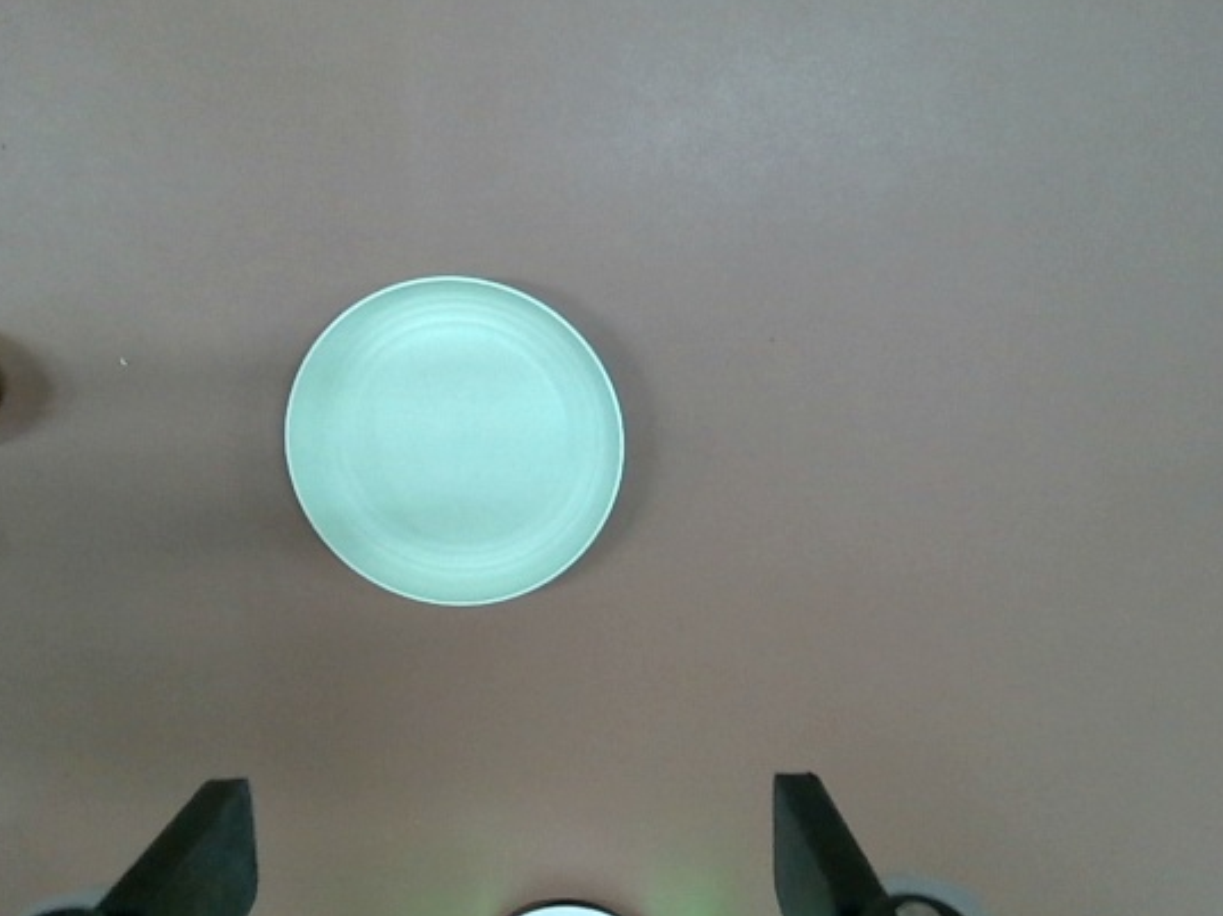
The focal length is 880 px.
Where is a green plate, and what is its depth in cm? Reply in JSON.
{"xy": [454, 424], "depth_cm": 59.9}
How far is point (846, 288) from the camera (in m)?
0.572
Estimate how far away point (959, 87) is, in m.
0.537
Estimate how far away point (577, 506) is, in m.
0.601
